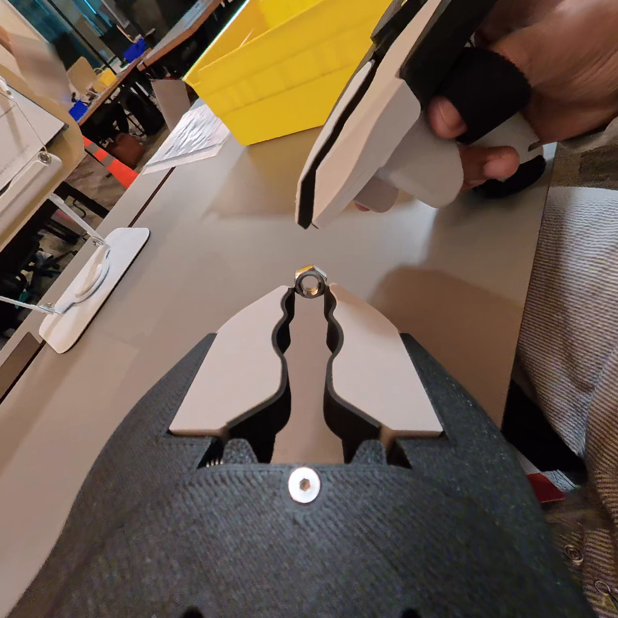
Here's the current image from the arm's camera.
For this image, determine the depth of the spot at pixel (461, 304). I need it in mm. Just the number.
158

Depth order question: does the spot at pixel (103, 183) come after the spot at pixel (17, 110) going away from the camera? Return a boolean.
true

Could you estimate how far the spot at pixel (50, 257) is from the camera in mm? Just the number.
2841

